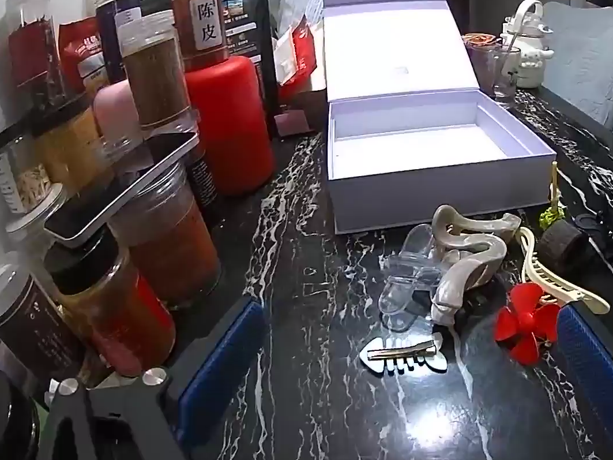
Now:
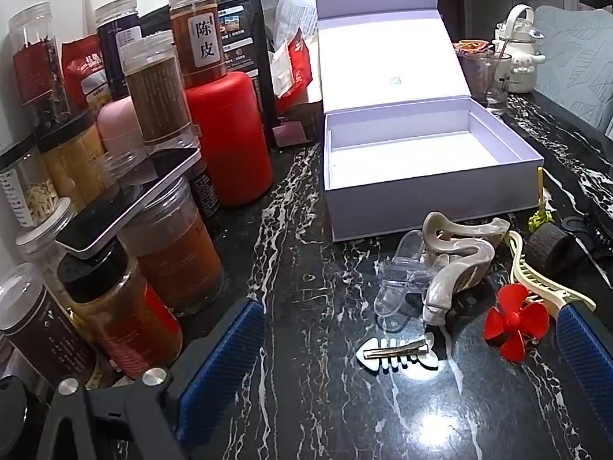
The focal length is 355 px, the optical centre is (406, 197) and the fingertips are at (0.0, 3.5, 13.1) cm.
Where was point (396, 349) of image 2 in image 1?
[402, 350]
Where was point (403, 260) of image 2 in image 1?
[410, 255]
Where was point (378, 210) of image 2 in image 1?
[383, 203]
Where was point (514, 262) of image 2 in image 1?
[526, 260]
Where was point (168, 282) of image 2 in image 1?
[161, 274]
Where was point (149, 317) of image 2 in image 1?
[141, 310]
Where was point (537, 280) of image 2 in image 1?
[550, 280]
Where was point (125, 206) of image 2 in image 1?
[117, 193]
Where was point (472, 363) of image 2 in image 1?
[481, 366]
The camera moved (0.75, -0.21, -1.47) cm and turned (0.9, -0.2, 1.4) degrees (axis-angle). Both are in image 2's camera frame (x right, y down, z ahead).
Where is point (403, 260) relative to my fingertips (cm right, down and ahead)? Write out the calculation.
In image 1: (410, 255)
Lens distortion: too large to triangulate
Estimated depth ≈ 28.3 cm
Right of the camera = (x - centre x) × depth / focal length = (403 - 406) × 28.3 / 355 = -0.2 cm
Down from the camera = (y - centre y) × depth / focal length = (260 - 197) × 28.3 / 355 = 5.0 cm
Offset = (right, down, depth) - fingertips = (-0.2, 5.0, 28.3) - (0.0, 3.5, 13.1) = (-0.2, 1.5, 15.2) cm
Between the fingers? no
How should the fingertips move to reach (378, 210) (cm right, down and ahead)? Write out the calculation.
In image 1: (383, 203)
Lens distortion: small
With the camera's turn undone = (383, 203) rotated by (-0.9, 0.2, -1.4) degrees = (384, 209)
Disparity in x = 384 - 378 = 6 px, too small to triangulate
Estimated depth ≈ 33.3 cm
Right of the camera = (x - centre x) × depth / focal length = (378 - 406) × 33.3 / 355 = -2.6 cm
Down from the camera = (y - centre y) × depth / focal length = (210 - 197) × 33.3 / 355 = 1.2 cm
Offset = (right, down, depth) - fingertips = (-2.6, 1.2, 33.3) - (0.0, 3.5, 13.1) = (-2.6, -2.3, 20.2) cm
Between the fingers? no
